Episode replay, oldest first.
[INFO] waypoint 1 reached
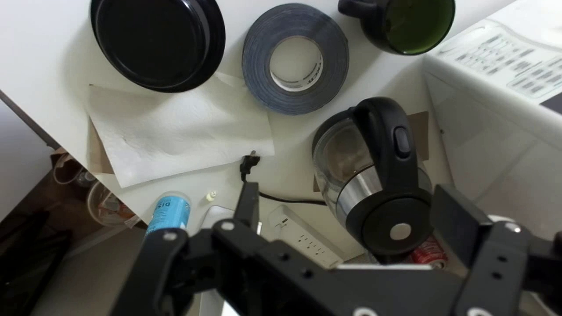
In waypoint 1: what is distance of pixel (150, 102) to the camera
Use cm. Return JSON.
{"estimate_cm": 51.0}
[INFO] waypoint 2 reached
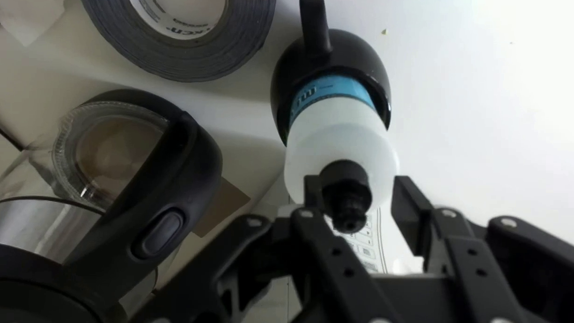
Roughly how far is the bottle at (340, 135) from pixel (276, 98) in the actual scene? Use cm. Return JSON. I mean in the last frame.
{"estimate_cm": 9.6}
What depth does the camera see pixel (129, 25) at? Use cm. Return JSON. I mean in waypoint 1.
{"estimate_cm": 40.8}
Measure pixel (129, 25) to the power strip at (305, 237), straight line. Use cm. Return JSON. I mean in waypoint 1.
{"estimate_cm": 48.3}
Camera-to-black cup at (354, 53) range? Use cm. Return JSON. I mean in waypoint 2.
{"estimate_cm": 26.6}
